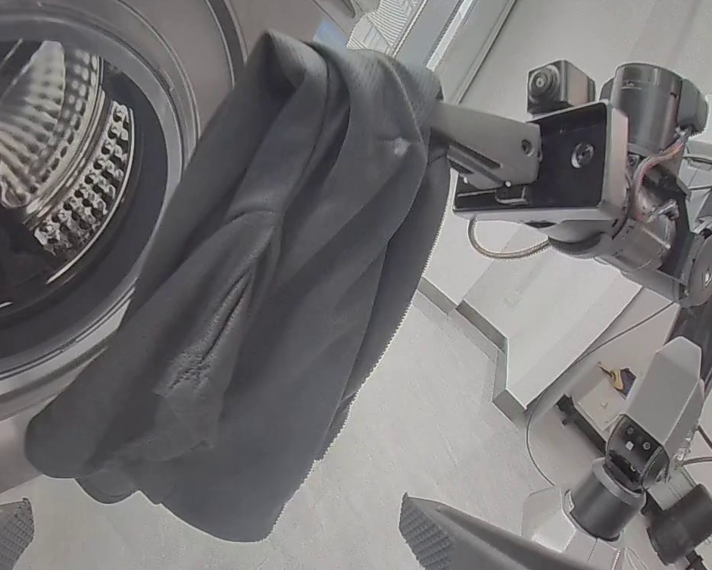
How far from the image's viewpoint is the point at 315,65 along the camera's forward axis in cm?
13.1

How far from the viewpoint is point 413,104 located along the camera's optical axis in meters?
0.149

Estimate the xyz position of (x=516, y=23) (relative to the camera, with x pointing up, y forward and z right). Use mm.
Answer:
(1445, 2078, 1015)

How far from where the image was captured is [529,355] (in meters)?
2.039

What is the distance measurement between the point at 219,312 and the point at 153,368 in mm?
35

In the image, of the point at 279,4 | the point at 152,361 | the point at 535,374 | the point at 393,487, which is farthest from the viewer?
the point at 535,374

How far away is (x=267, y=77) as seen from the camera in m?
0.132

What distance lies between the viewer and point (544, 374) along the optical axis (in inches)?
72.38

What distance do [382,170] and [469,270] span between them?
8.307 feet

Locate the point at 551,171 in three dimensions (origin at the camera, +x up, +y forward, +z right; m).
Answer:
(0.054, 0.194, 0.099)

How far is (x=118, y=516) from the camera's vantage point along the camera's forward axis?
0.483 meters

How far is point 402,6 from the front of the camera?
1704mm

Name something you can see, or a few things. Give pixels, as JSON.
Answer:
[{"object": "cloth", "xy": [267, 289]}]

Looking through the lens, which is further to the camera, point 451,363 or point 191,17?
point 451,363

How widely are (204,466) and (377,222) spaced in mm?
144

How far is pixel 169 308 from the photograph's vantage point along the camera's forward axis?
5.08 inches

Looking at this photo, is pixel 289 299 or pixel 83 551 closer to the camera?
pixel 289 299

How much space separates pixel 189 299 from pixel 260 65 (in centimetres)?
8.9
